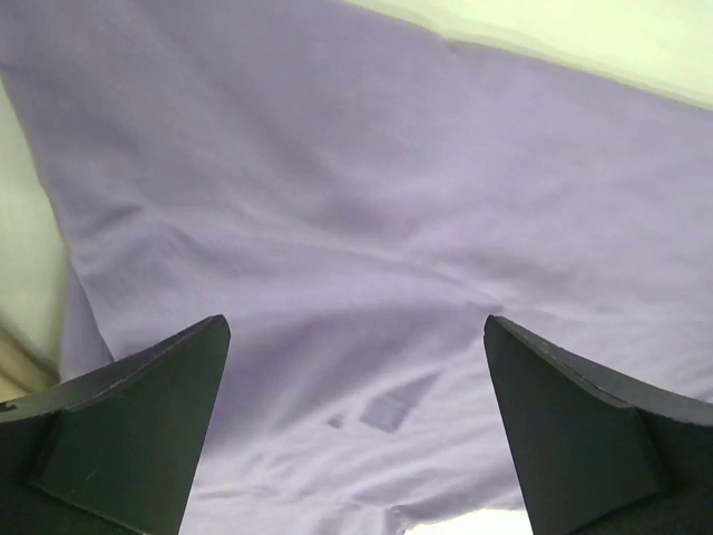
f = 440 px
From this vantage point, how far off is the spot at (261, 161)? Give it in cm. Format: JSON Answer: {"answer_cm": 18.0}
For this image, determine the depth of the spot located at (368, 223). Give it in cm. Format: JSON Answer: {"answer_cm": 20.5}
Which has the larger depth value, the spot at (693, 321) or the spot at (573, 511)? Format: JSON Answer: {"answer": "spot at (693, 321)"}
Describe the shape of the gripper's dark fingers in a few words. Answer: Tapered, wedge-like
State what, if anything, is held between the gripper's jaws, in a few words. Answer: Nothing visibly held
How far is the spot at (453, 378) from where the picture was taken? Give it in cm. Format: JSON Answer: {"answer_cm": 27.0}
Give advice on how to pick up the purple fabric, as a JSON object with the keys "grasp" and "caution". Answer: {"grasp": "pinch a raised fold or a free edge between the jaws", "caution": "lift slowly so the fabric does not slip or snag"}
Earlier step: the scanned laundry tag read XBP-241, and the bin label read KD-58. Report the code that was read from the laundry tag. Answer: The laundry tag read XBP-241.
